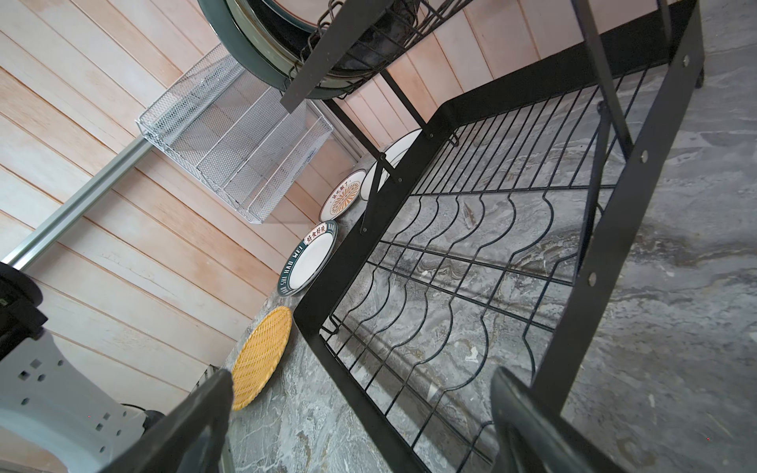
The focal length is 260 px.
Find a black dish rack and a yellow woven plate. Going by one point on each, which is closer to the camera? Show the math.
Black dish rack: pixel (469, 280), depth: about 28.5 cm
Yellow woven plate: pixel (258, 358), depth: about 50.7 cm
Comparison: 28.5 < 50.7
Closer: black dish rack
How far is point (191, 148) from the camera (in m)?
0.650
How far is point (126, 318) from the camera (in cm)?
61.1
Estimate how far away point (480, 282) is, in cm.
27.3
